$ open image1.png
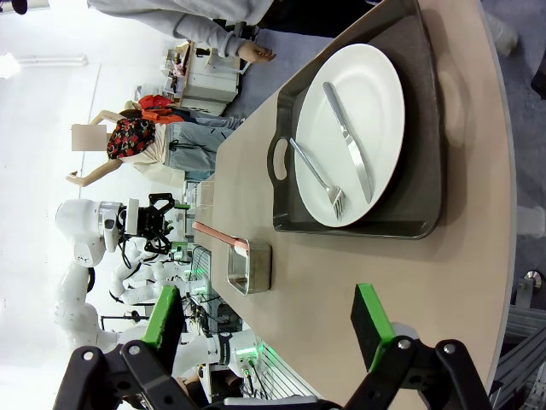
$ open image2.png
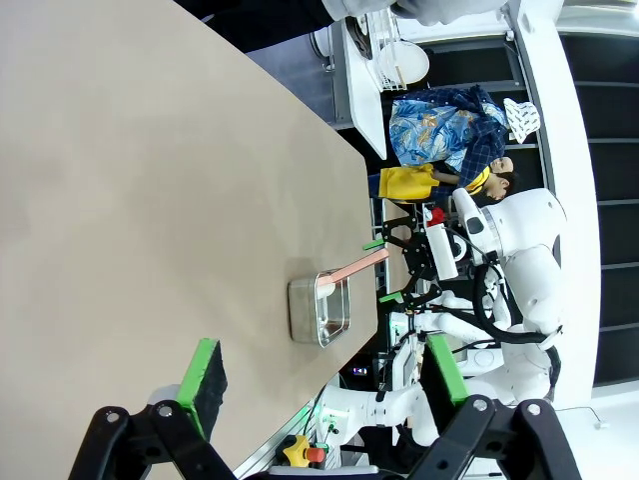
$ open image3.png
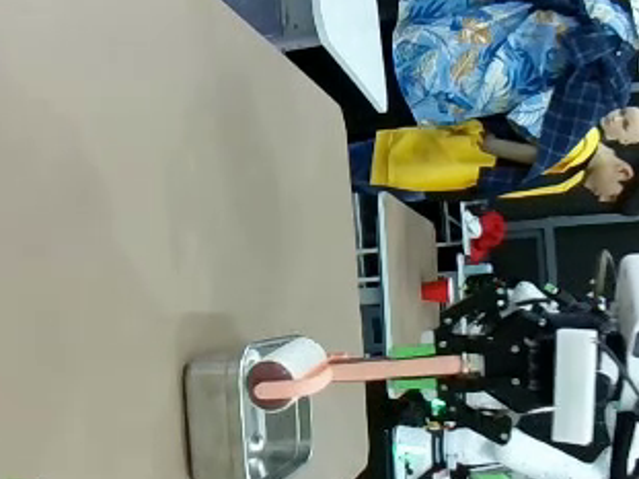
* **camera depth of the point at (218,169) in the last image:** 27.4 inches
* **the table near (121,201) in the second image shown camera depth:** 11.6 inches
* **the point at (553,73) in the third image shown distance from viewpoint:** 69.5 inches
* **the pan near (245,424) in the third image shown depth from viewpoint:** 22.1 inches
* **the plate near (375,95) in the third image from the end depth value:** 14.3 inches
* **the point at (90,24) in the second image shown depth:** 9.6 inches
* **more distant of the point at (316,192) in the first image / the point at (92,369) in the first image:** the point at (316,192) in the first image
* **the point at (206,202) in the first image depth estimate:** 91.5 inches
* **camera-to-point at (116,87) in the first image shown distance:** 155.9 inches
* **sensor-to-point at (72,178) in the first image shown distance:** 66.7 inches
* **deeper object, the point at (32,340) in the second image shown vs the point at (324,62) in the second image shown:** the point at (324,62) in the second image shown
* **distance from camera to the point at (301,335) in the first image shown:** 20.8 inches
